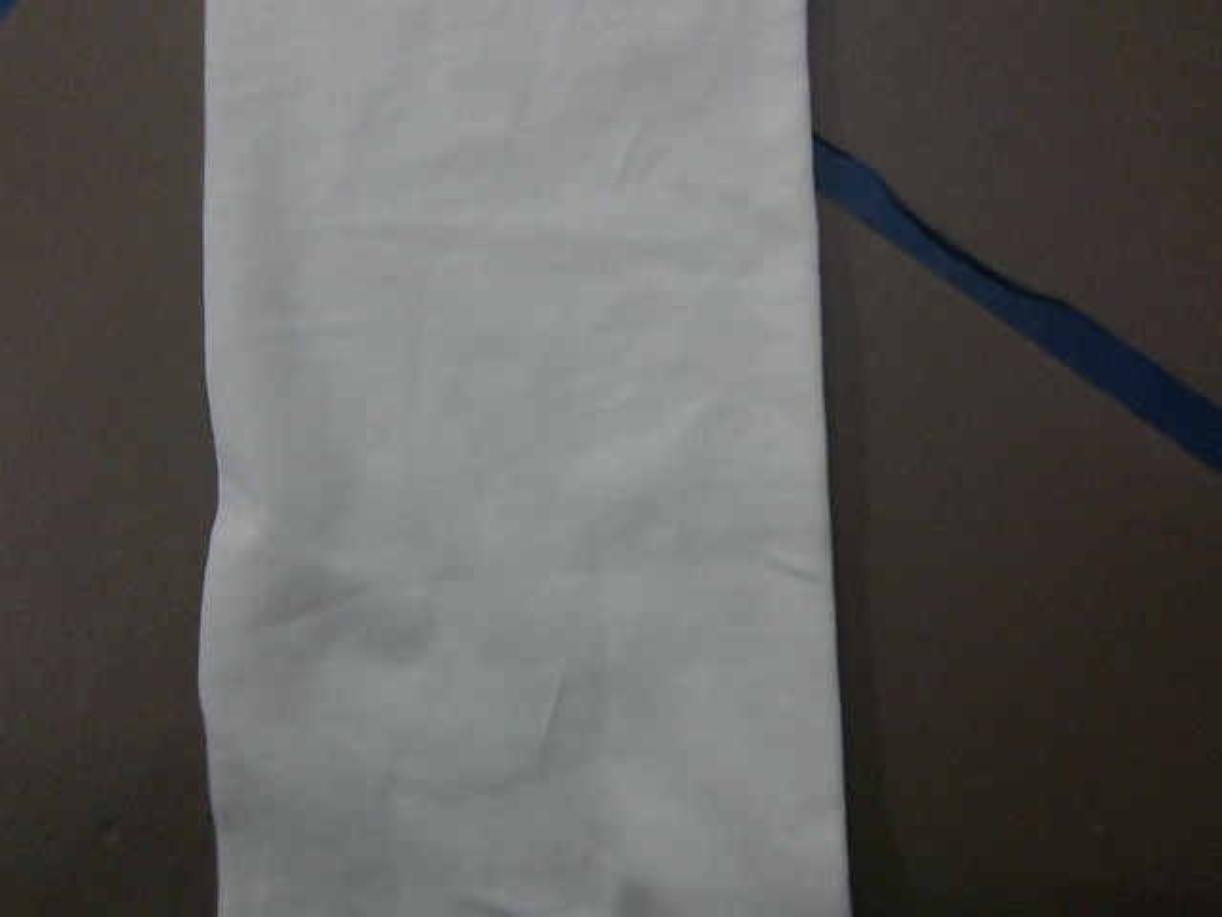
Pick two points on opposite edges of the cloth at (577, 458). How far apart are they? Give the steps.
Actual size: about 12.0 cm
Opposite edges: (218, 458), (823, 458)
Size in pixels = 823 - 218 = 605 px
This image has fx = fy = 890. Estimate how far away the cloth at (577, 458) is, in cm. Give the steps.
Distance from the camera = focal length * actual size / size in pixels = 890 * 12.0 / 605 = 17.7 cm
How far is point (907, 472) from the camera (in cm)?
16.3
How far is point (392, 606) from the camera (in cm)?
17.0
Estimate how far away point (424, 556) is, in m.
0.170
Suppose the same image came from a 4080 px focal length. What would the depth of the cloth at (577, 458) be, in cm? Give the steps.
Distance from the camera = focal length * actual size / size in pixels = 4080 * 12.0 / 605 = 80.9 cm
